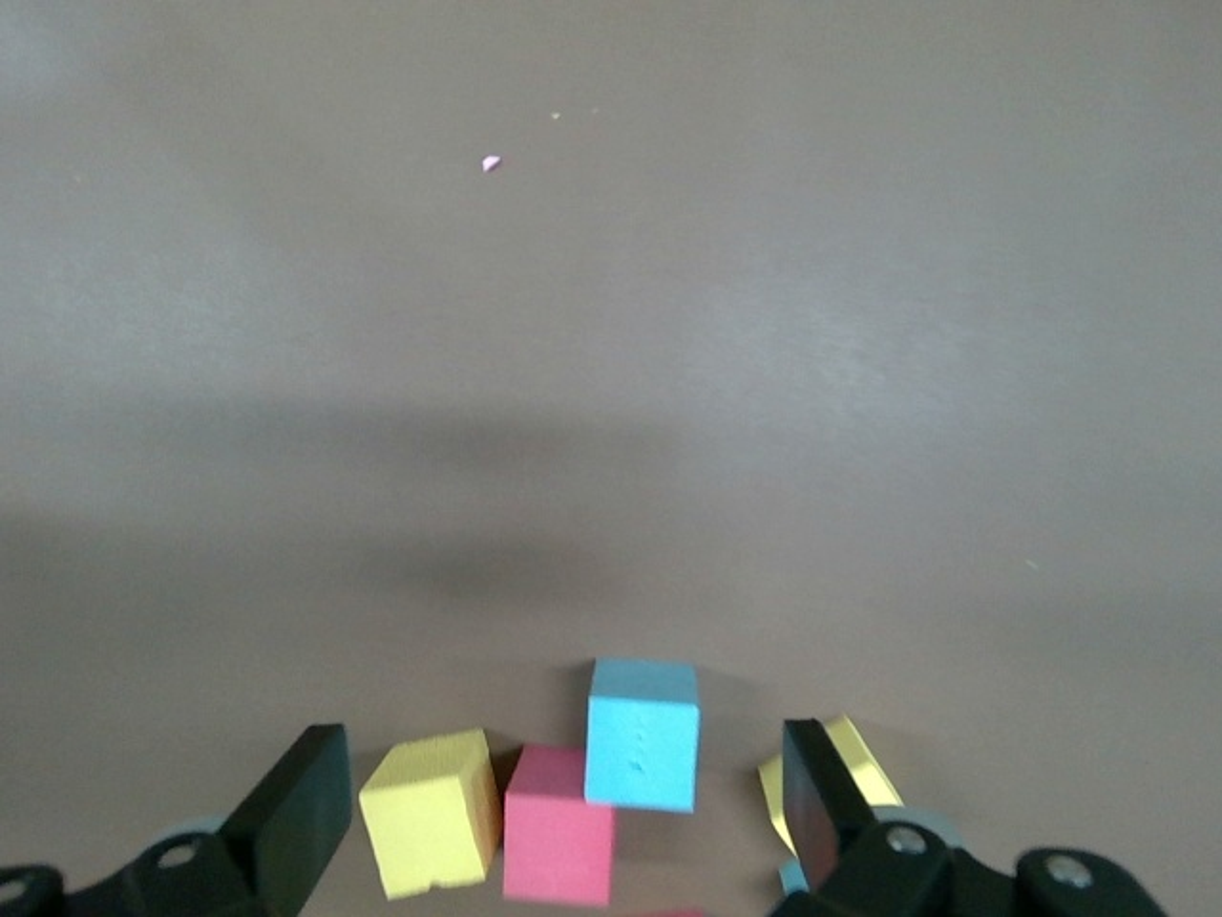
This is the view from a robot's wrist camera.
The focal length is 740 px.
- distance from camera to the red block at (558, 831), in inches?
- Around 15.7in.
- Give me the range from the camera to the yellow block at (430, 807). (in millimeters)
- Approximately 399mm.
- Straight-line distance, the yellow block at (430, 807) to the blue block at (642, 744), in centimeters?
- About 12.1cm, straight-line.
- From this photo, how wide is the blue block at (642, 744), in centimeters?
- About 5.8cm.
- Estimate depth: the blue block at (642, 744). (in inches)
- The camera is 15.5in from the blue block at (642, 744).
